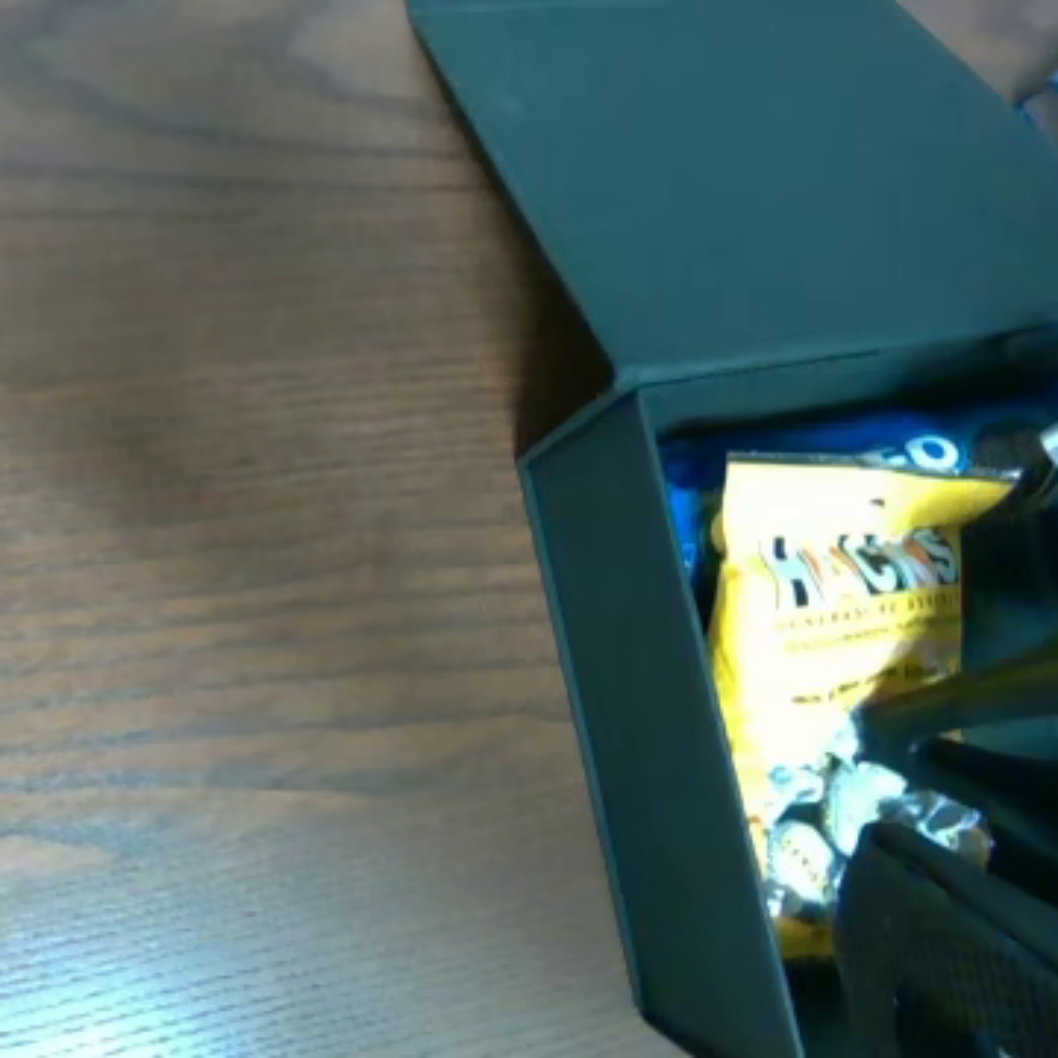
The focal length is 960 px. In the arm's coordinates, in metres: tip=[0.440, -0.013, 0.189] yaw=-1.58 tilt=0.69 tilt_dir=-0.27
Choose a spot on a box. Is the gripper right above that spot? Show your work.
Box: pixel (827, 239)
Going straight down, the gripper lands at: (247, 775)
Offset right in the picture ~ 0.164 m
Offset up in the picture ~ 0.160 m
Picture right, in the arm's axes = (cos(yaw), sin(yaw)) = (cos(-1.58), sin(-1.58)) = (-0.009, -1.000)
Picture up, in the arm's axes = (-sin(yaw), cos(yaw)) = (1.000, -0.009)
Move = offset right * picture right + offset up * picture up = 0.164 * (-0.009, -1.000) + 0.160 * (1.000, -0.009) = (0.159, -0.165) m
Goal = tip + move = (0.440, -0.013) + (0.159, -0.165) = (0.599, -0.178) m
Length of the move = sqrt(0.159**2 + (-0.165)**2) = 0.229 m
Lined up (within 0.02 m)? 0.229 >= 0.02, so no
